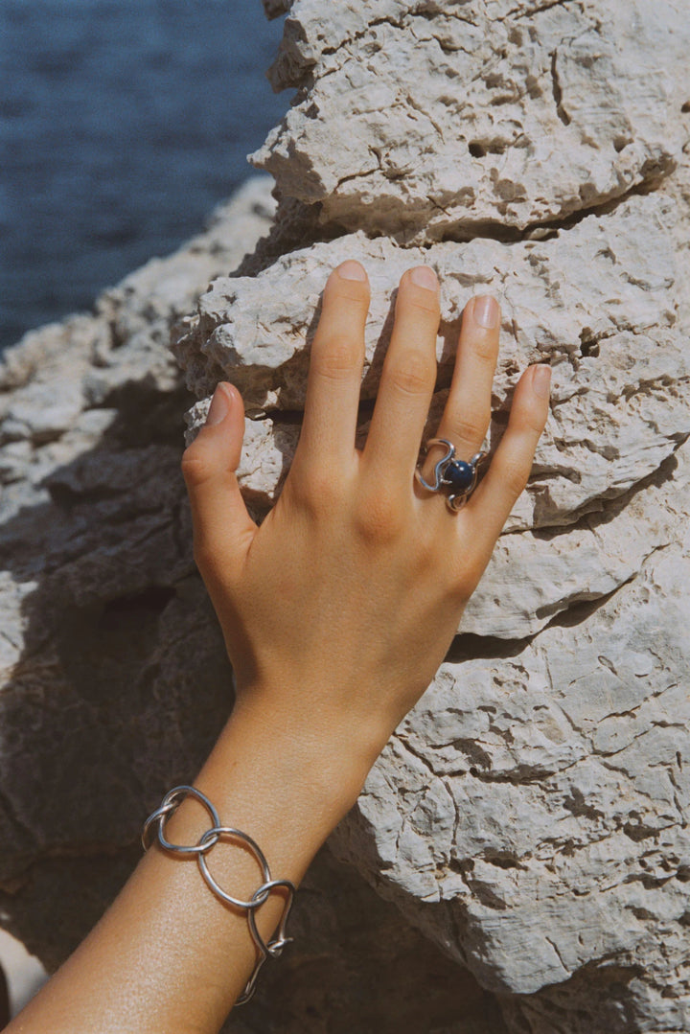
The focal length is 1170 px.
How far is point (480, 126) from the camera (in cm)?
51.6
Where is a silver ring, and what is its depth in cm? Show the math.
Position in the image: (451, 474)
Edge pixels: (437, 439), (463, 504)
Span in pixels = sqrt((463 - 437)^2 + (504 - 439)^2) = 70 px
Real span ≈ 2.7 cm
Depth = focal length * real span / span in pixels = 1170 * 2.7 / 70 = 45.1 cm
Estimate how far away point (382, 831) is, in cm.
50.4
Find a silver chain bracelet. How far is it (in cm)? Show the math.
Position in the image: (210, 884)
Edge pixels: (167, 794), (281, 953)
Span in pixels = sqrt((281 - 167)^2 + (953 - 794)^2) = 196 px
Real span ≈ 7.2 cm
Depth = focal length * real span / span in pixels = 1170 * 7.2 / 196 = 43.0 cm
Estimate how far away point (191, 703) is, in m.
0.610
